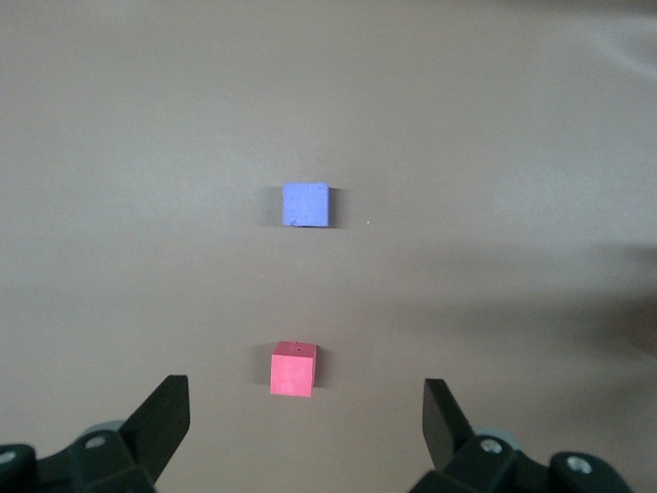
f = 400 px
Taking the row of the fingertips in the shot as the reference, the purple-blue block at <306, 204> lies above it.
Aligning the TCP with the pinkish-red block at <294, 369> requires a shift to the left.
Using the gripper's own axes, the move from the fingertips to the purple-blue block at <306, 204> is 2.5 cm to the left, 9.1 cm up and 39.0 cm forward.
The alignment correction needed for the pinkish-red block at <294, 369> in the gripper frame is 4.4 cm to the left and 14.1 cm down.
